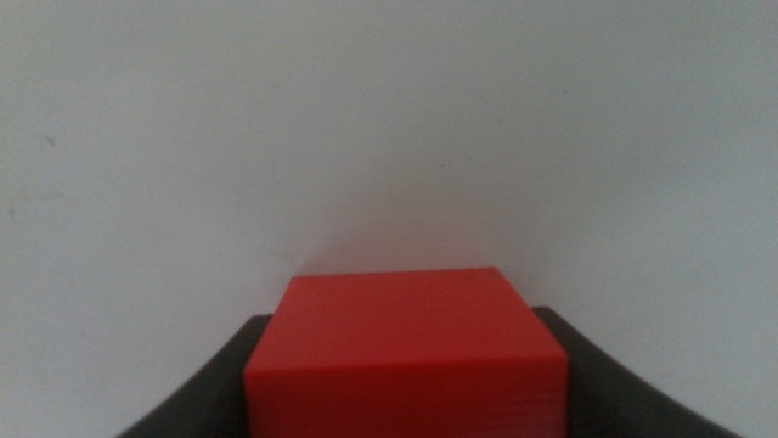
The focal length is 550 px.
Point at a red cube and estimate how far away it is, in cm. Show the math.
Location: (417, 354)
Edges: (253, 352), (564, 352)
Span in the image = 564 - 253 = 311 px
Actual span ~ 5.4 cm
Depth = focal length * actual span / span in the image = 550 * 5.4 / 311 = 9.5 cm
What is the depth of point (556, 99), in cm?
13.0
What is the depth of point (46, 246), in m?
0.13
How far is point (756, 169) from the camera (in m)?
0.13
